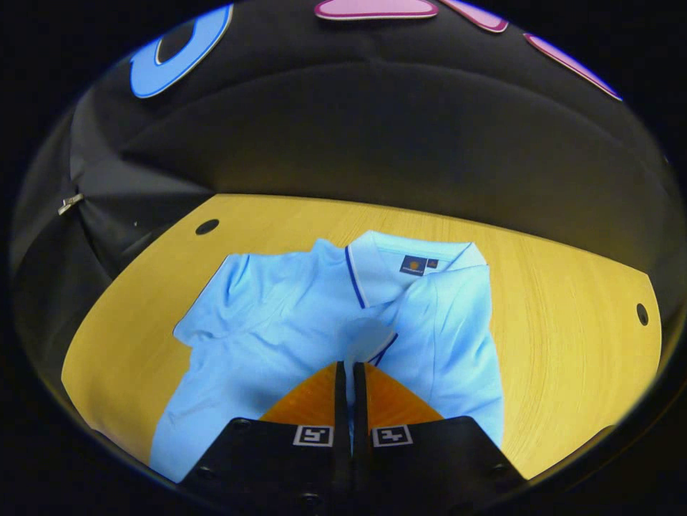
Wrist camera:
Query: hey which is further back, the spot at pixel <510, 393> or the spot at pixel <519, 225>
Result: the spot at pixel <519, 225>
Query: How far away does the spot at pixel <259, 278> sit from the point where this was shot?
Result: about 10.1 in
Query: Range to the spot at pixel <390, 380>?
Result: about 4.3 in
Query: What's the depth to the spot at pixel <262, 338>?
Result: about 8.2 in
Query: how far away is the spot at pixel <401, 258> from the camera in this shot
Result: about 10.9 in
